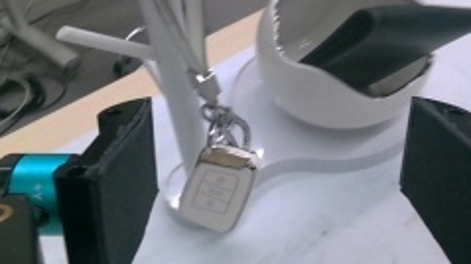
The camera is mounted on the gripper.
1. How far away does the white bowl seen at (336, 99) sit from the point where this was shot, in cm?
29.0 cm
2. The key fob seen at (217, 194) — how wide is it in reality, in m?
0.038 m
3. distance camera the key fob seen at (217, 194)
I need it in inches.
10.6 in
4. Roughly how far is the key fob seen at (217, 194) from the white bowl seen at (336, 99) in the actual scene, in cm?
10.2 cm
